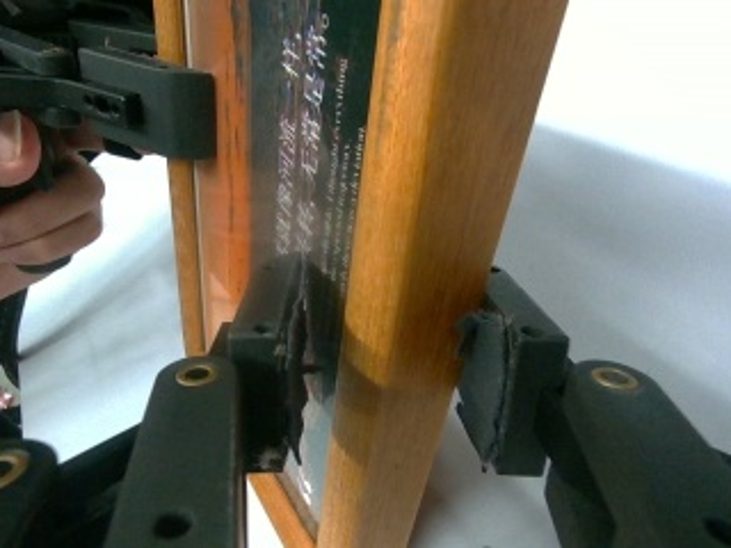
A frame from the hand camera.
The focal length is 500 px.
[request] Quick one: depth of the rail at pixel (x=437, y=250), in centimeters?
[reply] 7 cm.
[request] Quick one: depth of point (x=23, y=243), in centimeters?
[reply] 20 cm.
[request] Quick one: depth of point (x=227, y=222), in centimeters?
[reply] 13 cm.
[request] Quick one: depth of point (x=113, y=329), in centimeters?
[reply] 29 cm.
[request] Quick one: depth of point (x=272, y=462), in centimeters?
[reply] 7 cm.
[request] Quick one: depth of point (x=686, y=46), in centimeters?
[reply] 21 cm.
